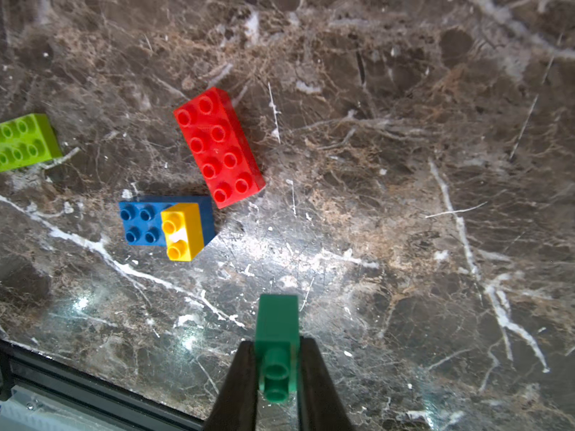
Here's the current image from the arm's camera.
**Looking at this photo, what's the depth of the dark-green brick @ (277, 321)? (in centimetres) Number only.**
9.0

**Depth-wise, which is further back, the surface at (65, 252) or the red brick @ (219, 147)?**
surface at (65, 252)

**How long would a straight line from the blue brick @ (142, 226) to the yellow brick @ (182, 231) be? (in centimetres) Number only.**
4.9

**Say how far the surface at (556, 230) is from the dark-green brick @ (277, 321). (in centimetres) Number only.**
18.5

